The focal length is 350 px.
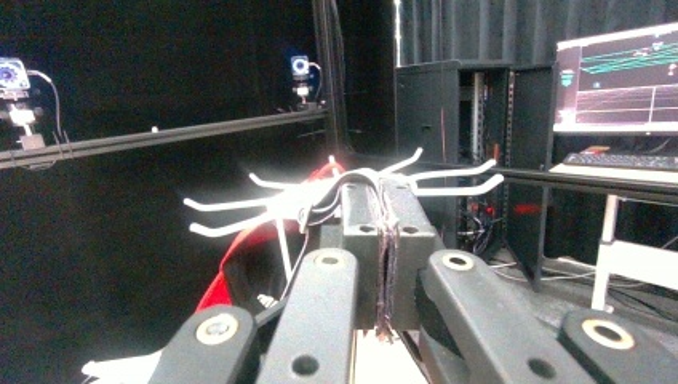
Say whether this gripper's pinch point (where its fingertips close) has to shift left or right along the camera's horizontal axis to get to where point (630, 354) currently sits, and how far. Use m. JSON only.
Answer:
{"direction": "right", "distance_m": 0.034}

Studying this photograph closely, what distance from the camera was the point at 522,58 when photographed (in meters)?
1.801

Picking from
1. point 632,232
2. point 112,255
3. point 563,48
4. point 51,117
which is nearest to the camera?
point 51,117

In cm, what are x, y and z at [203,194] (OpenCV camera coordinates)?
(-49.7, 0.6, 128.9)

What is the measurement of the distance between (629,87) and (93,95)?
1.754m

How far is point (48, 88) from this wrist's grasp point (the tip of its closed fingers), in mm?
1189

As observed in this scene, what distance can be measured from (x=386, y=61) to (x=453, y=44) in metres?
0.656

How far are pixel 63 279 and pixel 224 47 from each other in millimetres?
925

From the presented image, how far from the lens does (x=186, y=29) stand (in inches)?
46.14

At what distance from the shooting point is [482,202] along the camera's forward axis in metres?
1.996

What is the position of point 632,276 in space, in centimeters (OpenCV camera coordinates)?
(117.1, 33.1, 136.7)

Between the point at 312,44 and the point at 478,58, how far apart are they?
3.141 feet

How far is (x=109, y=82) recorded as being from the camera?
103.8cm

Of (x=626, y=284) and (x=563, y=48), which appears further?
(x=626, y=284)

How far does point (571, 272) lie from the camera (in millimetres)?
1806

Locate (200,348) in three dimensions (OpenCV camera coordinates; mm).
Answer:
(-21, 23, 52)

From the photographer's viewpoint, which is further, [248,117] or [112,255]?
[248,117]

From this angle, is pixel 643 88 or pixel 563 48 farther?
pixel 563 48

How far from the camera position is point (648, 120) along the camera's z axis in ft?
3.912

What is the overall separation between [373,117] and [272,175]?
1.799 ft

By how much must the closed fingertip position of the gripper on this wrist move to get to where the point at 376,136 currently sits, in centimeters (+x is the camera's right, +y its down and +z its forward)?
(17.6, -27.3, 153.6)

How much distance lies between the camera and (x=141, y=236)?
1.163 m

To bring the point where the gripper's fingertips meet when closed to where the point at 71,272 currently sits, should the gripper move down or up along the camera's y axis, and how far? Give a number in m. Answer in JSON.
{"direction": "down", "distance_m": 0.234}

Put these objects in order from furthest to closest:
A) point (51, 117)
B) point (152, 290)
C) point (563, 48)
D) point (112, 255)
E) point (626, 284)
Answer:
point (626, 284), point (563, 48), point (152, 290), point (112, 255), point (51, 117)

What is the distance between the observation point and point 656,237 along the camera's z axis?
150.8 cm

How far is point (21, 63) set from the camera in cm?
88.2

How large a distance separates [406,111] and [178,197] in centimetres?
107.4
